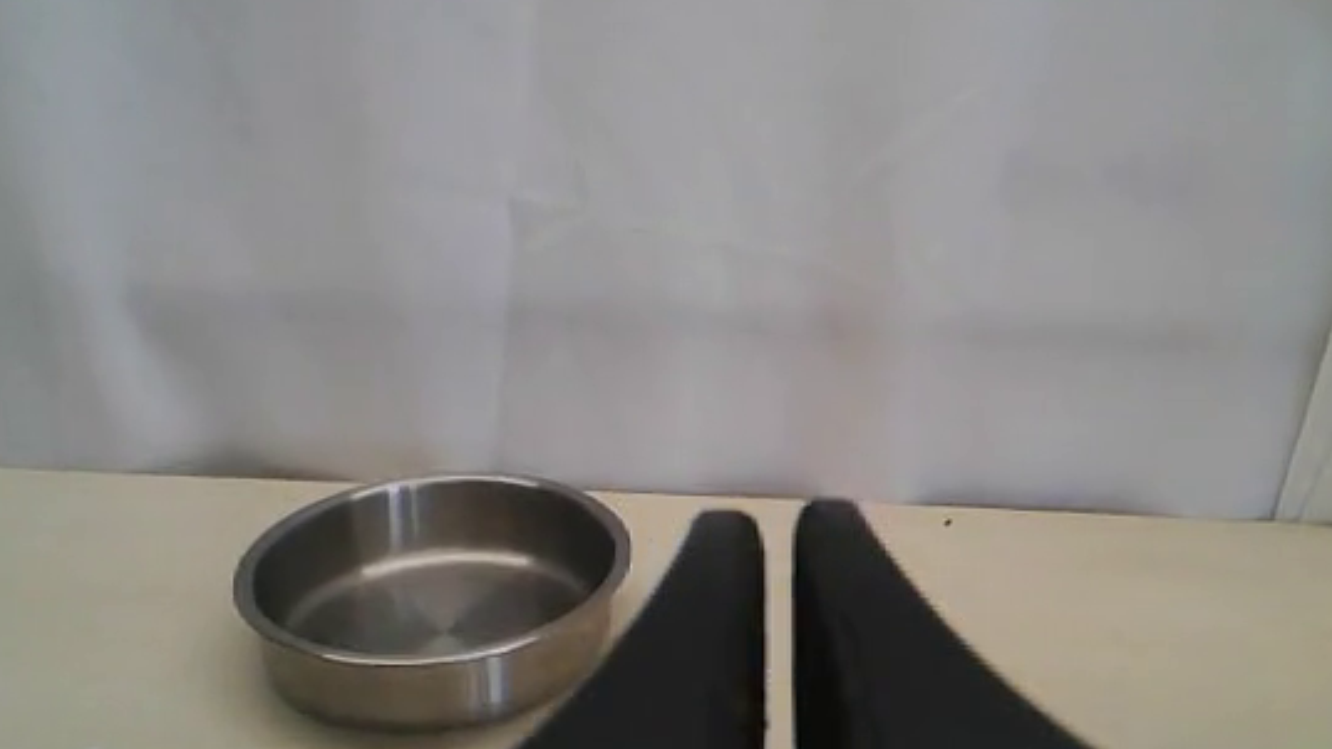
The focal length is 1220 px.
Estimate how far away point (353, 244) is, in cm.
70.1
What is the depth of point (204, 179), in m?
0.69
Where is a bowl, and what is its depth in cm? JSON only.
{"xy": [437, 601], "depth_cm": 61.6}
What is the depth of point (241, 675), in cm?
55.7
